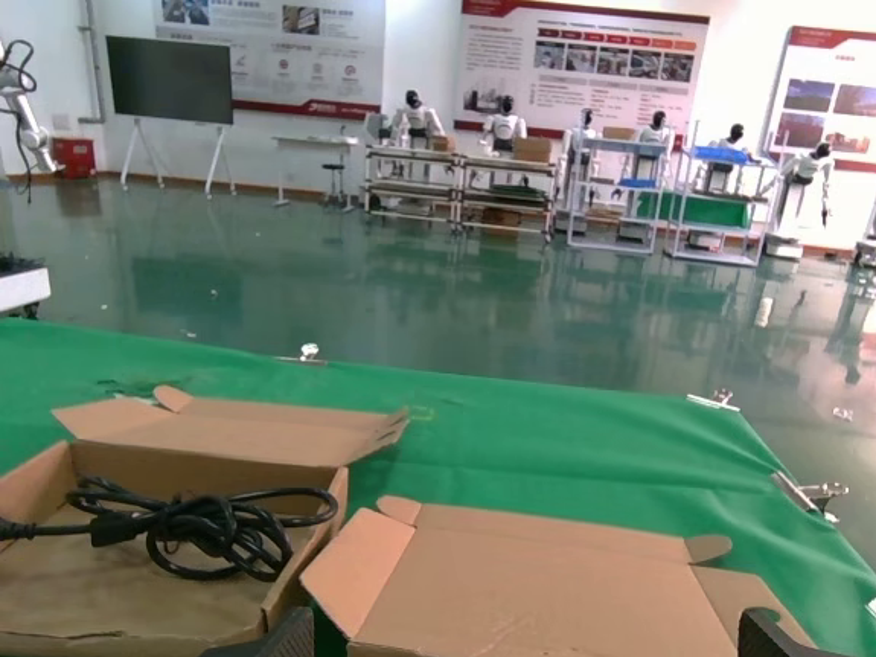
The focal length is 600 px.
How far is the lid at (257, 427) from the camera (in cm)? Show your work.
Physical size ≈ 33.3 cm
Opposite edges: (62, 408), (395, 442)
Apparent size = √((395 − 62)² + (442 − 408)²) = 335 px
Depth = focal length × physical size / apparent size = 600 × 33.3 / 335 = 59.6 cm
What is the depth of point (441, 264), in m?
4.722
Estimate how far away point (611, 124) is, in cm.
589.5
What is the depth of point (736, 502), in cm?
59.4
